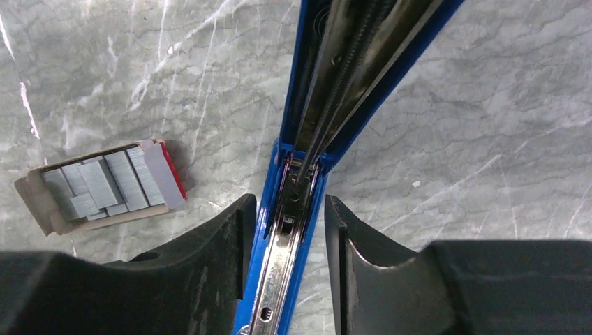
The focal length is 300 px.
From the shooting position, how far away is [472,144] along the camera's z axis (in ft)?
0.533

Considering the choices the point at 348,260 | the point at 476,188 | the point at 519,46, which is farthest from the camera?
the point at 476,188

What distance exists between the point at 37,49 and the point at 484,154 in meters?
0.243

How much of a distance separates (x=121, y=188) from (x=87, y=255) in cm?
6.0

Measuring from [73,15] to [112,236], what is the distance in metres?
0.124

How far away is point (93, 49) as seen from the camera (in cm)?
15.4

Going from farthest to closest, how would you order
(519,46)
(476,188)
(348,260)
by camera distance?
(476,188)
(519,46)
(348,260)

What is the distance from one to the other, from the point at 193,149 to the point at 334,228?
10.3 centimetres

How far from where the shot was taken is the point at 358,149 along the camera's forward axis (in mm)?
165

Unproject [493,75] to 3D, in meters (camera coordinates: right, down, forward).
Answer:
(0.098, -0.046, 0.152)

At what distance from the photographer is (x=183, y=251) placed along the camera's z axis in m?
0.081

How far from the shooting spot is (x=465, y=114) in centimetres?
15.8

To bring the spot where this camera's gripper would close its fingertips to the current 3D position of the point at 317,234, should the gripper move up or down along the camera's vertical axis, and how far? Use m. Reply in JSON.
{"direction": "down", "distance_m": 0.022}

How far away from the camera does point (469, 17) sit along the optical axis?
145mm

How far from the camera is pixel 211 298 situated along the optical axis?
0.075 m

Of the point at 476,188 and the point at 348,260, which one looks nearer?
the point at 348,260

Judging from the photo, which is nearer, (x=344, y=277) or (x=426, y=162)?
(x=344, y=277)

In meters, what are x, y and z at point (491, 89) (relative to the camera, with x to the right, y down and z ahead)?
(0.097, -0.039, 0.154)

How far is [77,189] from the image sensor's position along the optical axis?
0.557 feet

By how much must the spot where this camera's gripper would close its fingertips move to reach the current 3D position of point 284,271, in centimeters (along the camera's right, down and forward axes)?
(-0.4, 3.8, 1.5)

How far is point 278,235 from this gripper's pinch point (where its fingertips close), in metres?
0.021

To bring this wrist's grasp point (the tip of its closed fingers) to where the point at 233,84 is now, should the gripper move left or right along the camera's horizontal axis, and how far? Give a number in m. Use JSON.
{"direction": "left", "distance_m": 0.030}

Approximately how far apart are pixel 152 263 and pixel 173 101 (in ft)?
0.379

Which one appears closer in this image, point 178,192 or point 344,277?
point 344,277

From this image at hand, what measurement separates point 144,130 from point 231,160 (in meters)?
0.050

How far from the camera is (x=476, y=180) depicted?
0.553ft

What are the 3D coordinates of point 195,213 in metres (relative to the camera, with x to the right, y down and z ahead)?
(-0.063, 0.028, 0.180)
